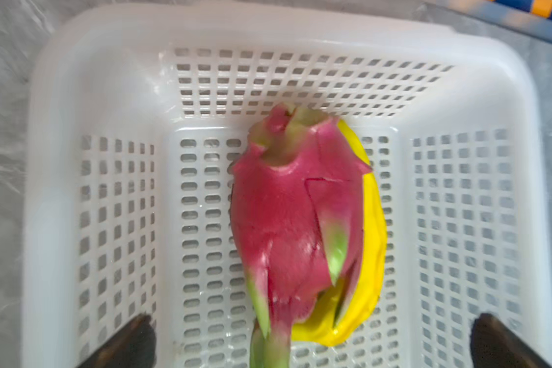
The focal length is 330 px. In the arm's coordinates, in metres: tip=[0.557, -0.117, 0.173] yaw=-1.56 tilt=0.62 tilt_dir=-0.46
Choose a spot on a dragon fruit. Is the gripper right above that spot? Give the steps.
Dragon fruit: at (298, 172)
Spot straight below the gripper: (263, 264)
Error right in the image ≈ 0.017 m
Error up in the image ≈ 0.044 m
Image right, in the arm's axes = (cos(yaw), sin(yaw)) = (cos(-1.56), sin(-1.56)) = (0.011, -1.000)
Image up, in the arm's axes = (-sin(yaw), cos(yaw)) = (1.000, 0.011)
Move = error right * image right + error up * image up = 0.017 * (0.011, -1.000) + 0.044 * (1.000, 0.011) = (0.044, -0.017) m
Target = tip + move = (0.557, -0.117) + (0.044, -0.017) = (0.601, -0.134) m
Length of the move = sqrt(0.044^2 + (-0.017)^2) = 0.047 m
Lined up (within 0.02 m)? 0.047 >= 0.02, so no
